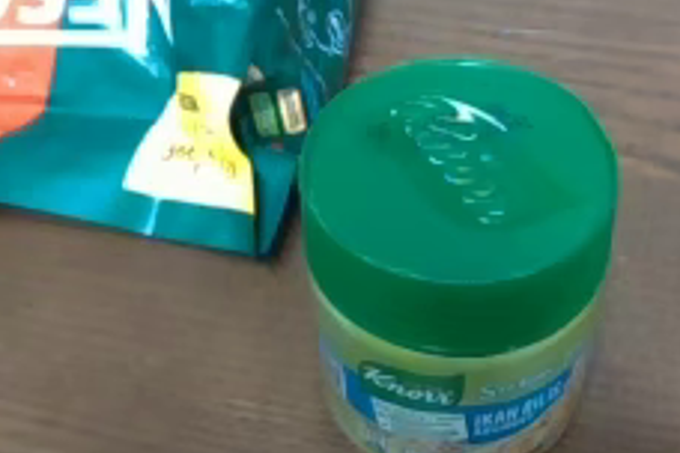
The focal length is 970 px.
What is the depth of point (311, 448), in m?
0.25
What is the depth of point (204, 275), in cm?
28.6
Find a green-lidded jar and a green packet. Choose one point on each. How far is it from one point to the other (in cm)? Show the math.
Green-lidded jar: at (457, 159), depth ≈ 19.9 cm
Green packet: at (19, 19), depth ≈ 29.1 cm
Gap in the image plane ≈ 13.1 cm
Depth gap = 29.1 - 19.9 = 9.2 cm
Total distance = √(gap in the image plane² + depth gap²) = √(13.1² + 9.2²) = 16.0 cm
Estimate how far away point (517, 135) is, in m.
0.20
